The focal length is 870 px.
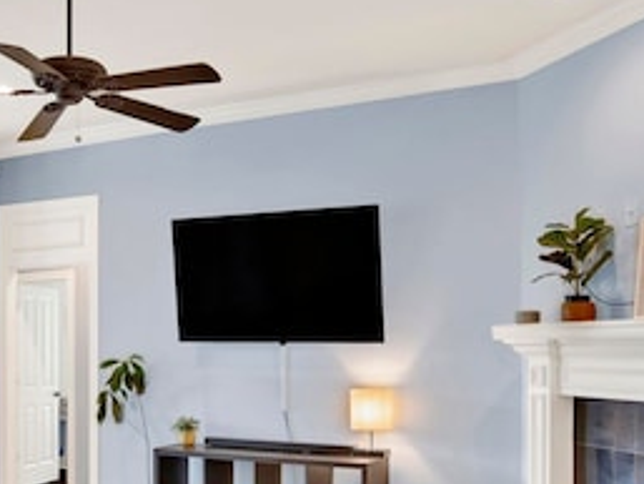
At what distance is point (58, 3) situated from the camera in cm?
397

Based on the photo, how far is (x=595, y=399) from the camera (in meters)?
4.52

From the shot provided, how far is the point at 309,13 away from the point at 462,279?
1.78m

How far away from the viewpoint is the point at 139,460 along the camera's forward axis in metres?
5.89

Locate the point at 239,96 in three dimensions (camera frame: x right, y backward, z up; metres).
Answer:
(-0.54, -5.62, 0.91)

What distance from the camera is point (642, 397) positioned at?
4064 mm

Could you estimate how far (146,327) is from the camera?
19.5 ft

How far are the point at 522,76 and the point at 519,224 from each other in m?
0.80

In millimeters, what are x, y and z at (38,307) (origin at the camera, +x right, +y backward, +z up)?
(-2761, -8178, -625)

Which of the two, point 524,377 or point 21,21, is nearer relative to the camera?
point 21,21

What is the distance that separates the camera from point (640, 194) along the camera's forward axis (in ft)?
14.1

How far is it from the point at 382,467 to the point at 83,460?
3.92 metres

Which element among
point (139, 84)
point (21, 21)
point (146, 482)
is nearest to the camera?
point (139, 84)

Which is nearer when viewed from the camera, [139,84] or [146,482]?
[139,84]

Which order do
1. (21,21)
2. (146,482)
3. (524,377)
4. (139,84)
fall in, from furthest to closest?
(146,482), (524,377), (21,21), (139,84)

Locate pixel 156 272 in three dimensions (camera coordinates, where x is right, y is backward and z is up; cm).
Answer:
(-115, -593, -21)

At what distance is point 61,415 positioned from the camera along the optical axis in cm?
849

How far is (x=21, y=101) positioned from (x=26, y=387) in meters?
3.42

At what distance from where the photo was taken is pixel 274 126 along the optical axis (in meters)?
5.69

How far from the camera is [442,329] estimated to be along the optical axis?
5172 mm

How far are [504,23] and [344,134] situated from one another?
1271 millimetres

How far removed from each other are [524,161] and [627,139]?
0.71m
